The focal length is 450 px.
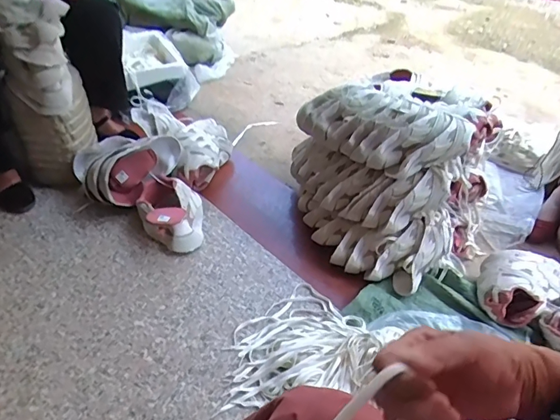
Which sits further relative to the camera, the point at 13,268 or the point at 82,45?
the point at 82,45

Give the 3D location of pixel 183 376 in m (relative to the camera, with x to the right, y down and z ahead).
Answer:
(-0.193, 0.332, 0.896)

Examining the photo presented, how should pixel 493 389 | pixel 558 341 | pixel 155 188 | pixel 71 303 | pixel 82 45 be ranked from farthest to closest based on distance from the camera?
pixel 82 45
pixel 155 188
pixel 71 303
pixel 558 341
pixel 493 389

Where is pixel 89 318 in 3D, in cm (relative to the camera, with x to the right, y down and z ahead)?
(-42.5, 24.2, 99.7)

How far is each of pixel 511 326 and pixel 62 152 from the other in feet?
4.042

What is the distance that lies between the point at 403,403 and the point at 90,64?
144.1 cm

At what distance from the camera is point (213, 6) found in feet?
7.611

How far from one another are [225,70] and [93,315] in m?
1.501

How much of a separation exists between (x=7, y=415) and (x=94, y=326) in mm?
219

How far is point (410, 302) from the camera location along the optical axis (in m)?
1.002

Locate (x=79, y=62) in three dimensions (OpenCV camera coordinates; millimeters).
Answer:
(-638, -470, 1424)

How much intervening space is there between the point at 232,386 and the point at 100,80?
1080 millimetres

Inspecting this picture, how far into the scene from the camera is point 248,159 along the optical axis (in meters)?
1.473

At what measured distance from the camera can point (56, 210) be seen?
4.190 ft

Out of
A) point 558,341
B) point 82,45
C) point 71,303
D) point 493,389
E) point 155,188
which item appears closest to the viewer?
point 493,389

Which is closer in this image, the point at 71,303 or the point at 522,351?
the point at 522,351

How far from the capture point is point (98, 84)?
4.818 ft

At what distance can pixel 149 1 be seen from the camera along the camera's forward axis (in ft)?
7.061

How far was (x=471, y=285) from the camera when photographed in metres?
1.032

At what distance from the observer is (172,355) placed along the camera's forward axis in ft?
3.044

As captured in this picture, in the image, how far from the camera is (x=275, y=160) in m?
1.492

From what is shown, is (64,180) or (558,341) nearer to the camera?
(558,341)

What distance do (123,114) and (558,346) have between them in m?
1.433
